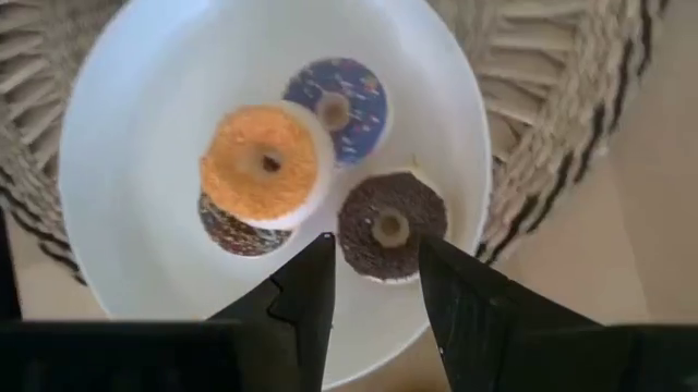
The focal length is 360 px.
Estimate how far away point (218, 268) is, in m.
0.176
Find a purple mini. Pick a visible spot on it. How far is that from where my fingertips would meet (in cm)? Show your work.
Where the fingertips would meet: at (383, 254), depth ≈ 10.9 cm
Purple mini: at (335, 103), depth ≈ 15.0 cm
Ahead = object depth − fingertip depth = 15.0 − 10.9 = 4.1 cm
Right of the fingertips ≈ -1.6 cm
Down from the fingertips ≈ -5.7 cm
Total distance = √(ahead² + right² + down²) = √(4.1² + (-1.6)² + (-5.7)²) = 7.2 cm
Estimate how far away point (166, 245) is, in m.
0.181
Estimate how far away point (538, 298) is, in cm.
6.7
